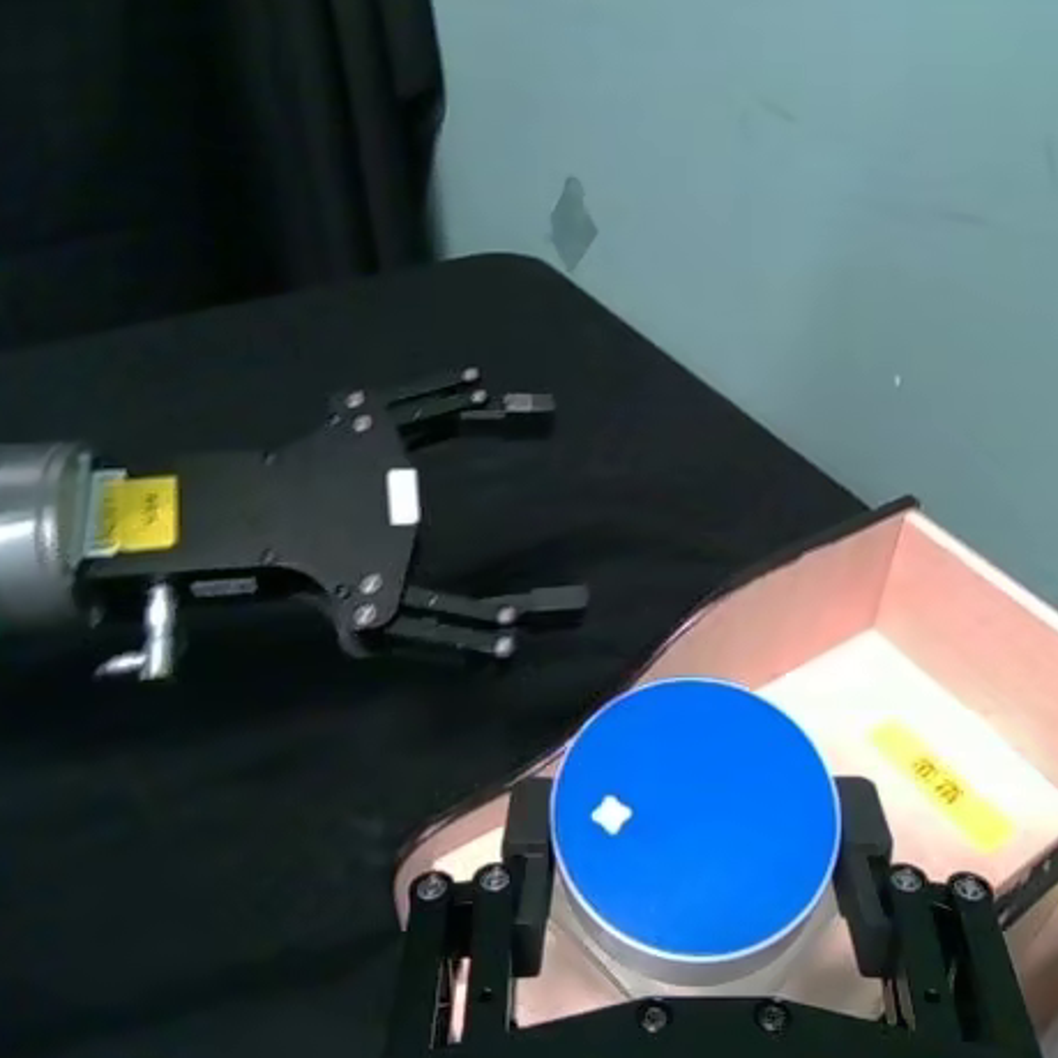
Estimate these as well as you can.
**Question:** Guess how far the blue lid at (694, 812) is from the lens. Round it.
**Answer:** approximately 15 centimetres

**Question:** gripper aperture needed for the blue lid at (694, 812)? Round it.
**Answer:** approximately 5 centimetres

